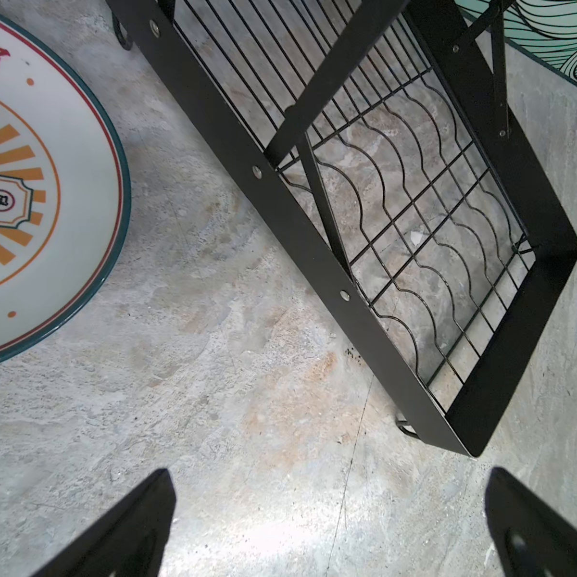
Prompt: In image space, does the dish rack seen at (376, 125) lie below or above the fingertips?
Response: In the photo, the dish rack seen at (376, 125) is above the fingertips.

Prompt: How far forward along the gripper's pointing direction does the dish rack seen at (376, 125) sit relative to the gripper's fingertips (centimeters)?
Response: 29 cm along the approach axis.

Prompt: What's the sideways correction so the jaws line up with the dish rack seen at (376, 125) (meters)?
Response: 0.05 m right, more or less.

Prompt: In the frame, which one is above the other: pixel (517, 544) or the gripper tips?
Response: In the frame, the gripper tips are above pixel (517, 544).

